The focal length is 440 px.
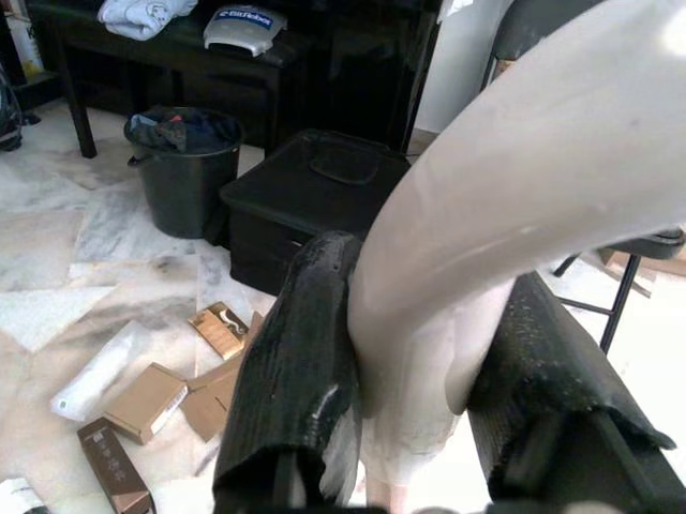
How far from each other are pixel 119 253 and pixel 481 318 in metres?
1.139

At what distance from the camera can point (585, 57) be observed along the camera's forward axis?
0.063 m

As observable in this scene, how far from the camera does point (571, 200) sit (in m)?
0.062

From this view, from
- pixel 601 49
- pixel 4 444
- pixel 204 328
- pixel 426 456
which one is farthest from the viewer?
pixel 204 328

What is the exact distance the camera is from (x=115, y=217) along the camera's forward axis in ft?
3.751

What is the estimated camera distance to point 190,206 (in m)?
1.049

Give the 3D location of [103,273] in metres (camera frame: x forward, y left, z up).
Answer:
(0.991, 0.558, -0.058)

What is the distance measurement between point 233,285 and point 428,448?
0.982 meters

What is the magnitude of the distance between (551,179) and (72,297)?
3.521 ft

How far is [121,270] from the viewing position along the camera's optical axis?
100.8cm

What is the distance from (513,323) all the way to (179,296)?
0.999 metres

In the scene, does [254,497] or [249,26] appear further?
[249,26]

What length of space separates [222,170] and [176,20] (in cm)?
40.6

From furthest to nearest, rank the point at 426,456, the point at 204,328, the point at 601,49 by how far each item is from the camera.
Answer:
the point at 204,328 → the point at 426,456 → the point at 601,49

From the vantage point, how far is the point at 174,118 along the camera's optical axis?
1049mm

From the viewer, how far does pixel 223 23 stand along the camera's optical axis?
1.033 metres

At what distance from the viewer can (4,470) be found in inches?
26.51

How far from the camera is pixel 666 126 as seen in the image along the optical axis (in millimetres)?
56

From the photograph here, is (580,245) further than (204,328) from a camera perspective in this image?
No

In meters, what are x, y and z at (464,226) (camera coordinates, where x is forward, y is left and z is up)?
(0.072, -0.020, 0.004)

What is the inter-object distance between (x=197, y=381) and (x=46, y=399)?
25.9 cm

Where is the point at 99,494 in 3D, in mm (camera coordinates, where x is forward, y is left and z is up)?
(666, 382, -383)

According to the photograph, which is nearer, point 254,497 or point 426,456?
point 254,497
